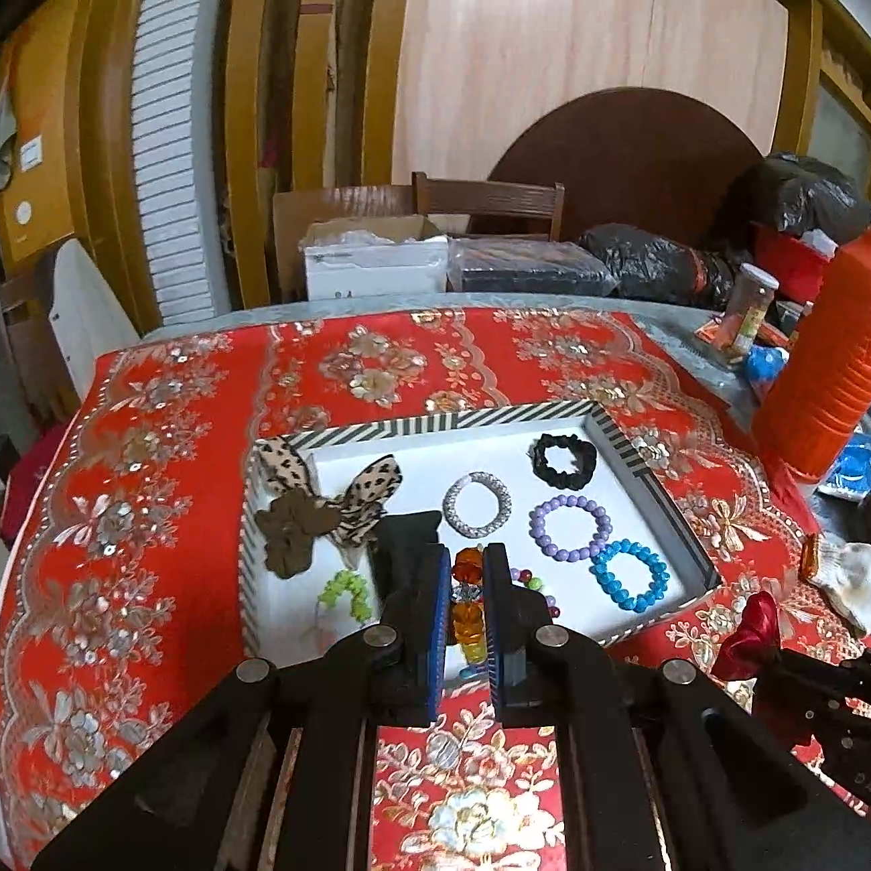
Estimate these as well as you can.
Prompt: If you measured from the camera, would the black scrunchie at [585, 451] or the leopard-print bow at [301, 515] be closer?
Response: That's the leopard-print bow.

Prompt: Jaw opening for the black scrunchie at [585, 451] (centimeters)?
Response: 6.1 centimeters

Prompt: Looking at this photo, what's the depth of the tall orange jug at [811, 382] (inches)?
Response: 12.8 inches.

